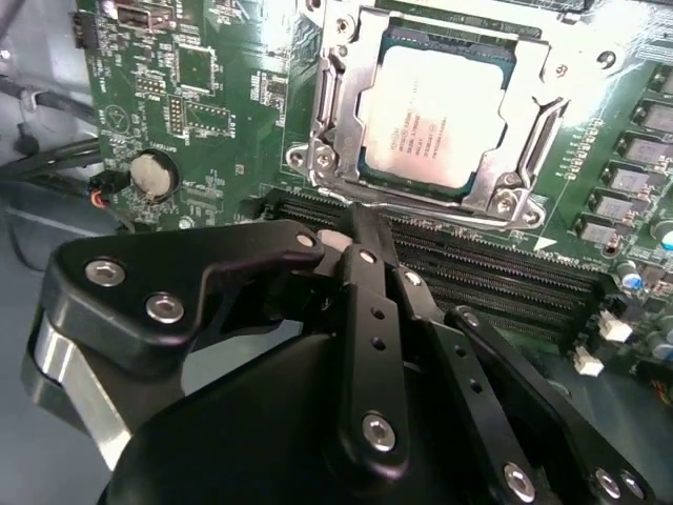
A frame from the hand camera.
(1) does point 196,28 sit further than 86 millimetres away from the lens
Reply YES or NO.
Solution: YES
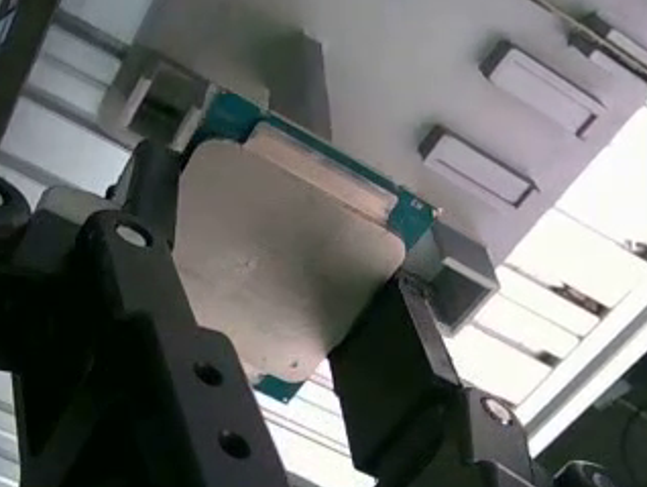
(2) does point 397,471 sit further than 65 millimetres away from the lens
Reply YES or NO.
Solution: YES
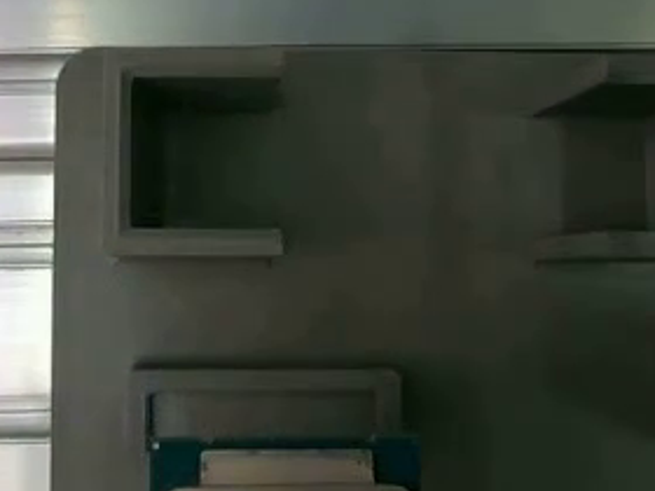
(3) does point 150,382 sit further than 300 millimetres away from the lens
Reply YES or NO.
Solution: NO
